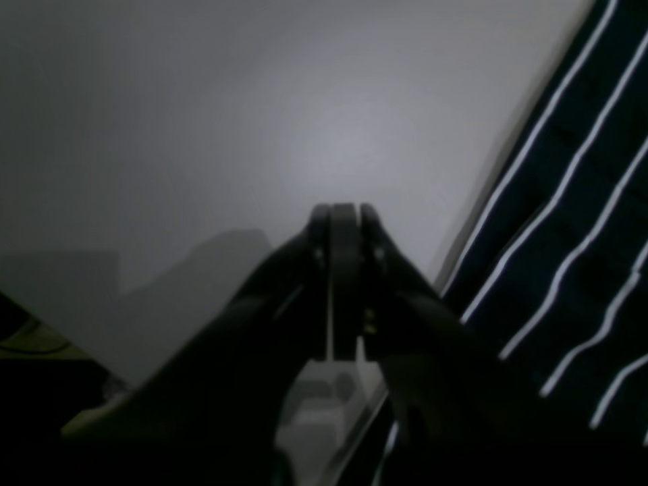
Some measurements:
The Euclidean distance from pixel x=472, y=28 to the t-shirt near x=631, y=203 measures 13 cm.
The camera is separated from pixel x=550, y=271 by 18 cm.
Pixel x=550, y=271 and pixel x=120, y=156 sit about 21 cm from each other.
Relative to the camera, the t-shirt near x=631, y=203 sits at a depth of 19 cm.
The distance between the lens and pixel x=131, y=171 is 16 cm.
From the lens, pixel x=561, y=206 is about 18 cm away.
